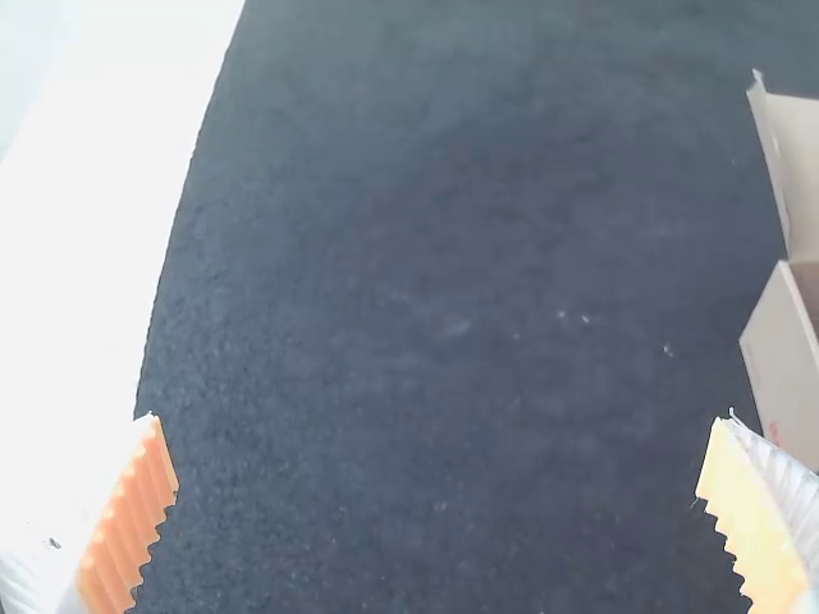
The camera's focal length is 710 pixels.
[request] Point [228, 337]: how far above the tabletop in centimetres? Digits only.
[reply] 0.0
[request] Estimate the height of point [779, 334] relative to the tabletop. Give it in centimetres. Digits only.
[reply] 5.9
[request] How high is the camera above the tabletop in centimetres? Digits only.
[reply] 38.2
